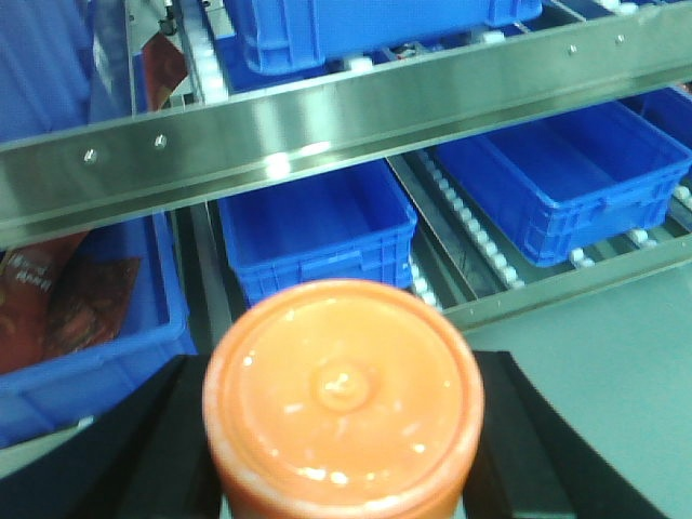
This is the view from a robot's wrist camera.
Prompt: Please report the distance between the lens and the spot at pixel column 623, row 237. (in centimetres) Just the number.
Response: 120.9

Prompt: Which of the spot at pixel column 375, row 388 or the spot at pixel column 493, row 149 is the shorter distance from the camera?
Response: spot at pixel column 375, row 388

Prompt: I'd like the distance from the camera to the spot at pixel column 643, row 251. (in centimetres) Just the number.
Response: 124.0

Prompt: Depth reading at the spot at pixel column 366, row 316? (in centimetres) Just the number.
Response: 10.2

